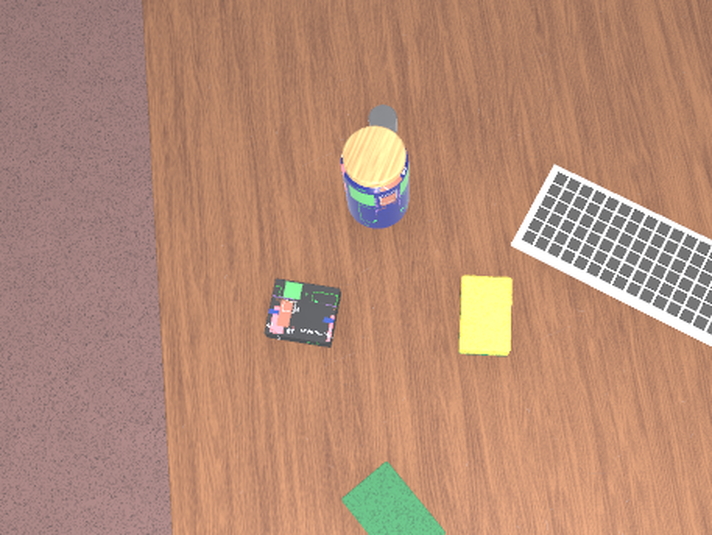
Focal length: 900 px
Estimate how far from the lens pixel 673,426 is. In centimeters, please. No need to be exact. -> 113 cm
how far away is the keyboard @ 686,279 from the camera in this shot
In centimeters, please. No need to be exact. -> 117 cm
Q: distance between pixel 528,267 and the jar @ 376,177 (centimeters)? No need to be exact. -> 26 cm
